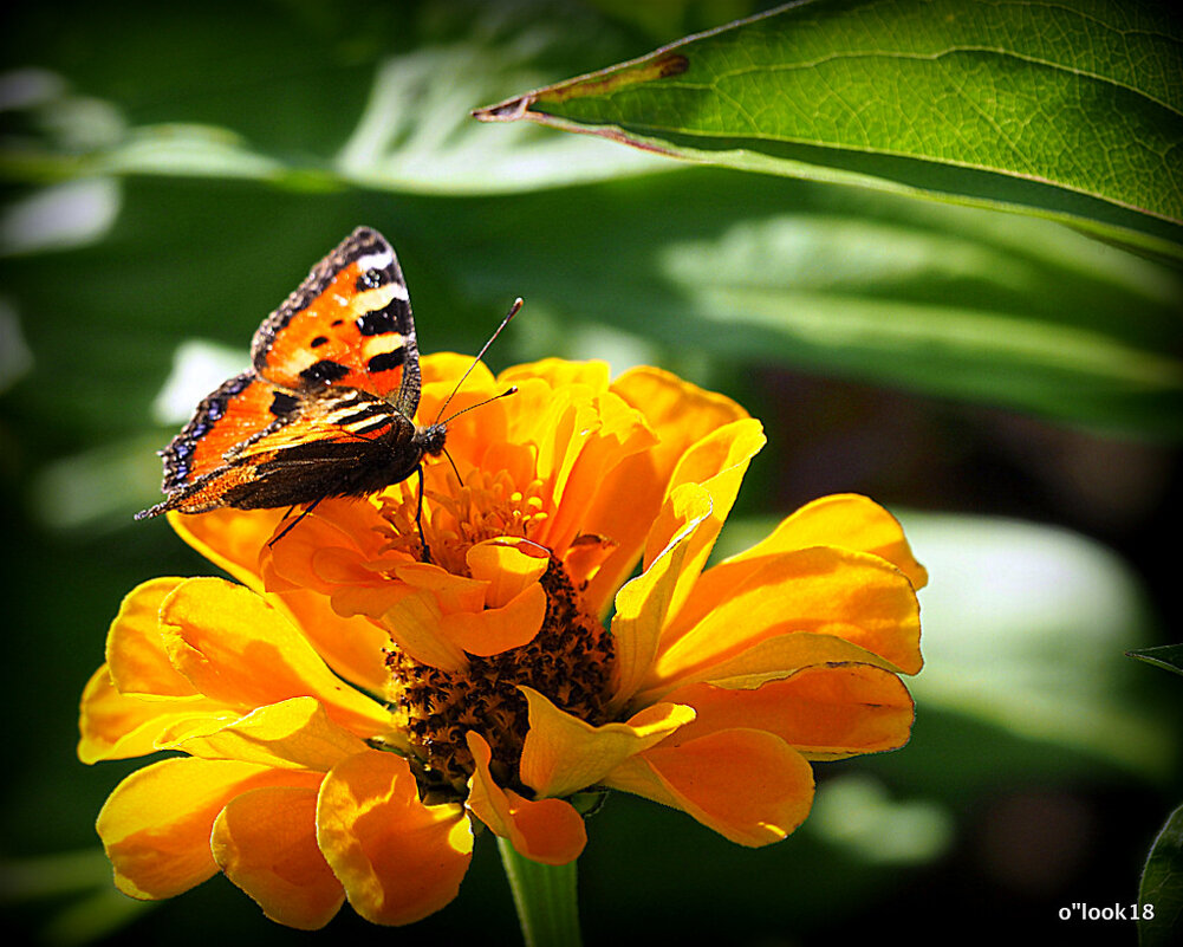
<question>Work out how far the orange petal seen at <800, 607> is from the yellow zinnia flower seen at <499, 657>.</question>
<answer>Roughly 2.6 centimetres</answer>
<question>Longest visible extent of the yellow zinnia flower seen at <499, 657>?</question>
<answer>Roughly 6.8 centimetres</answer>
